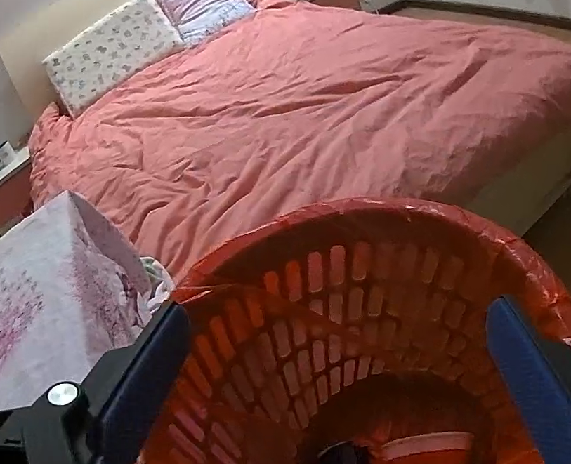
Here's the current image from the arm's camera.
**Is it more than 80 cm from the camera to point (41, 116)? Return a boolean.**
True

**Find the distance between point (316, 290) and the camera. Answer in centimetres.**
Point (316, 290) is at a depth of 35.1 cm.

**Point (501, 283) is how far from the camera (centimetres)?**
The depth of point (501, 283) is 23.8 cm.

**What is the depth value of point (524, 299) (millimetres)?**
The distance between the lens and point (524, 299) is 213 mm.

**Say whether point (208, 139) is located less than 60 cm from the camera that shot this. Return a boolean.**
False

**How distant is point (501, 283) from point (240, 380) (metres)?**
Going straight from point (240, 380) to point (501, 283) covers 0.215 m.

